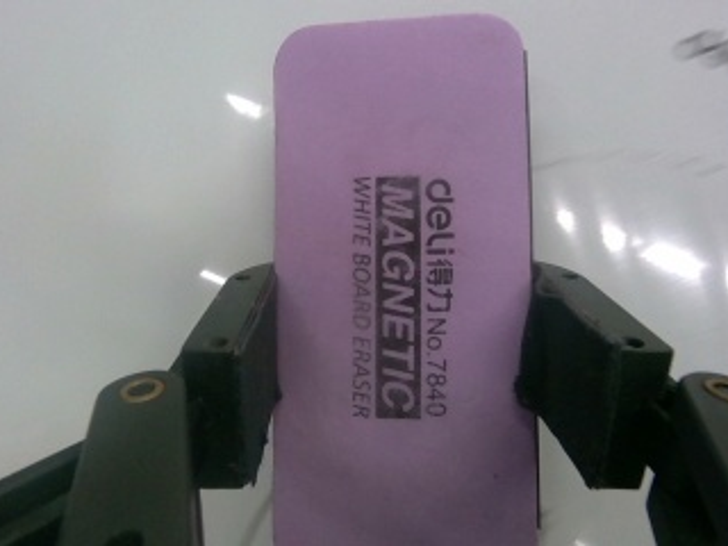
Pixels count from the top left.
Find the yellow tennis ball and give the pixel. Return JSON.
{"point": null}

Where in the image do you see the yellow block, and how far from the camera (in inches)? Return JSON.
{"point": null, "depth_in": null}

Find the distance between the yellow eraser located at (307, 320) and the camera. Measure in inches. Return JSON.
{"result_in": null}

